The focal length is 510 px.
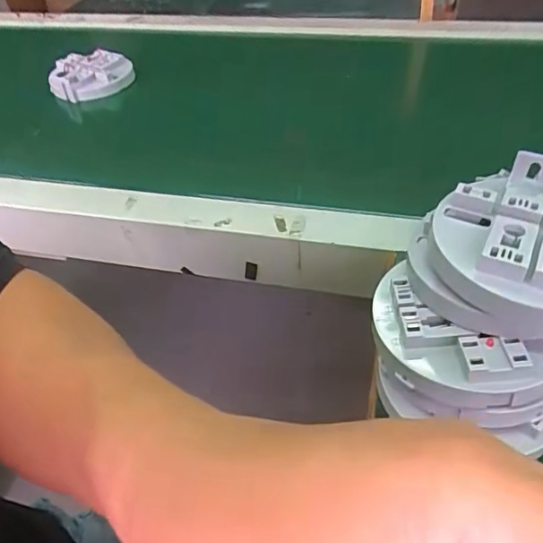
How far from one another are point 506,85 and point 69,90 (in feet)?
2.263

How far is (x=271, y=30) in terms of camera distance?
0.770 metres

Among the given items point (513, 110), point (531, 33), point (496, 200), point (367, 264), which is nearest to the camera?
point (496, 200)

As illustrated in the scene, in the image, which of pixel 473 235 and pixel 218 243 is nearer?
pixel 473 235

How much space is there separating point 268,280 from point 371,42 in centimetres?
48.3

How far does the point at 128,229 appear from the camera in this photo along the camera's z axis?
44.6cm

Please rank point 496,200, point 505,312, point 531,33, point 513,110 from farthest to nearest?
point 513,110 → point 531,33 → point 496,200 → point 505,312

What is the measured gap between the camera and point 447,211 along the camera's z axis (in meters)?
0.280

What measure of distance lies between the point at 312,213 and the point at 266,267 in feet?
0.204

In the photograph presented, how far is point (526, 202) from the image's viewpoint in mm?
266

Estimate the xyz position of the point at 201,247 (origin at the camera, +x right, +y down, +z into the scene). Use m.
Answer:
(-0.061, -0.021, 0.440)

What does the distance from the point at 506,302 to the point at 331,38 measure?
2.027ft

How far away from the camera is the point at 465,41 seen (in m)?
0.738

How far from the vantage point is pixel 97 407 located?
168 mm

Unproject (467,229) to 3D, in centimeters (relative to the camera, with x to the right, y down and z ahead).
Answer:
(10.3, -2.2, 26.7)

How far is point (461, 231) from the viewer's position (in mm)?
268

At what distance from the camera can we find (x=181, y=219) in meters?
0.424

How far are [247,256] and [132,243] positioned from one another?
0.110 meters

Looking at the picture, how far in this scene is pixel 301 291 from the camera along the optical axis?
1.462 feet

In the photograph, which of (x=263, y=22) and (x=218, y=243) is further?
(x=263, y=22)

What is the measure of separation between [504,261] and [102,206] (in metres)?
0.338

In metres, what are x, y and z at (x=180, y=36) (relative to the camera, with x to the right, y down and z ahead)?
(-0.159, -0.412, 0.890)

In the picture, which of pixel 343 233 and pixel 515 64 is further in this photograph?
pixel 515 64
